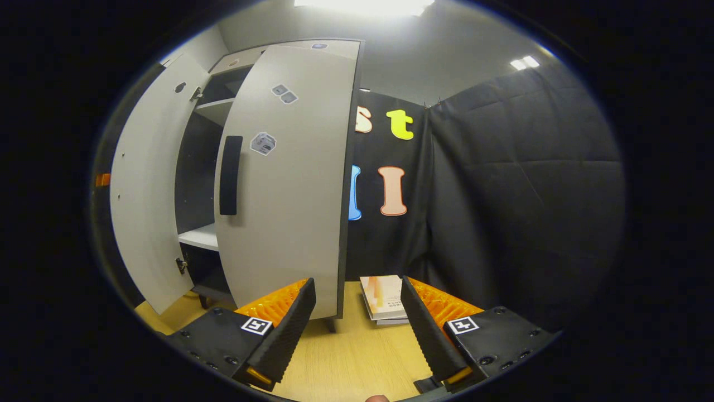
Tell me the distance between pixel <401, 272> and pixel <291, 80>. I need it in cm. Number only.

119.2

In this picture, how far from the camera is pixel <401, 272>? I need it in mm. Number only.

1032

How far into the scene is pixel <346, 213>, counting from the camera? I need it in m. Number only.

0.391

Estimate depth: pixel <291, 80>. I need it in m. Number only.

0.312

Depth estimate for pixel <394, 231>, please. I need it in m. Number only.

1.002

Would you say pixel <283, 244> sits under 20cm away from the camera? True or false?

false

